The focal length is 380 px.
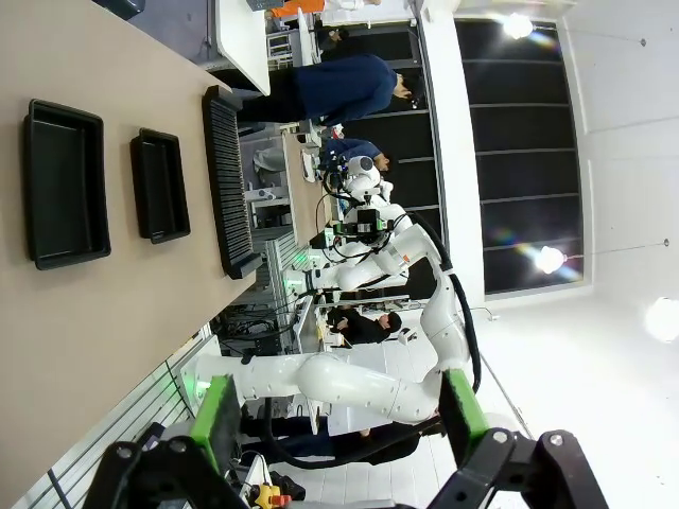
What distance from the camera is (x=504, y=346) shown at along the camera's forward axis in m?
4.094

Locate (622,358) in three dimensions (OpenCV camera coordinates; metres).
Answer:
(2.903, 1.022, 3.098)

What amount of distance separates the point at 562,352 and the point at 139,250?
13.881ft

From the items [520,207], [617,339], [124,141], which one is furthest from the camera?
[520,207]

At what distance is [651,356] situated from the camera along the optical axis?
9.567 feet

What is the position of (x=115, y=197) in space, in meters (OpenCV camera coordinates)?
(-0.338, -0.093, 0.503)

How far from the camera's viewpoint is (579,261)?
5.079 m

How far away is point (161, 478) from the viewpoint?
0.278 ft

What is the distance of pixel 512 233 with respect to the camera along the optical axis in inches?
201.83

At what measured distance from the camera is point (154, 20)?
211.8cm

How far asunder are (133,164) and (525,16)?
591.5cm

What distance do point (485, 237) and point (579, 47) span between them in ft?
10.309

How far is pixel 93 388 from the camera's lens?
40.7cm

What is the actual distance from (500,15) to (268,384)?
5672 mm

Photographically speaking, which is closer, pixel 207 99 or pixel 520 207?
pixel 207 99

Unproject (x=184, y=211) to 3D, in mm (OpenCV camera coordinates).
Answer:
(-293, -91, 677)

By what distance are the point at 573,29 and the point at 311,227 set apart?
485.9cm

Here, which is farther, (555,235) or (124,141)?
(555,235)

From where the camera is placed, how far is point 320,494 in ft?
7.885

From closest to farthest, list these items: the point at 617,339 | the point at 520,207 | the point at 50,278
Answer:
the point at 50,278 < the point at 617,339 < the point at 520,207

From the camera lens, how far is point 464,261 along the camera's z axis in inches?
207.48

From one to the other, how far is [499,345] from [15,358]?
4.535m
